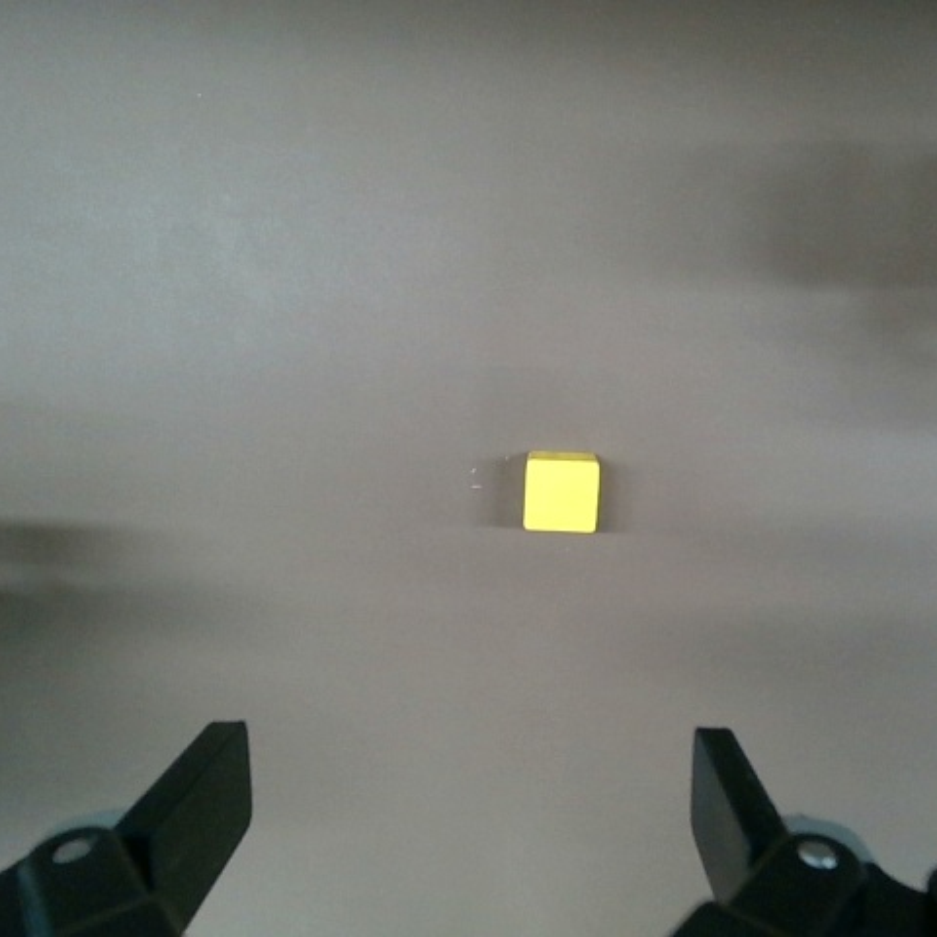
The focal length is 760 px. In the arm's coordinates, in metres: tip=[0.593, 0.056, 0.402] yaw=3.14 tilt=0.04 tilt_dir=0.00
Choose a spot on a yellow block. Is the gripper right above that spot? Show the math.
Yellow block: pixel (565, 479)
Where the gripper would land: (527, 498)
Error right in the image ~ 0.026 m
Error up in the image ~ 0.013 m
Image right, in the arm's axes = (cos(yaw), sin(yaw)) = (cos(3.14), sin(3.14)) = (-1.000, 0.002)
Image up, in the arm's axes = (-sin(yaw), cos(yaw)) = (-0.002, -1.000)
Move = error right * image right + error up * image up = 0.026 * (-1.000, 0.002) + 0.013 * (-0.002, -1.000) = (-0.026, -0.013) m
Target = tip + move = (0.593, 0.056) + (-0.026, -0.013) = (0.567, 0.043) m
Distance to move = sqrt((-0.026)**2 + (-0.013)**2) = 0.029 m
Lined up (within 0.02 m)? 0.029 >= 0.02, so no
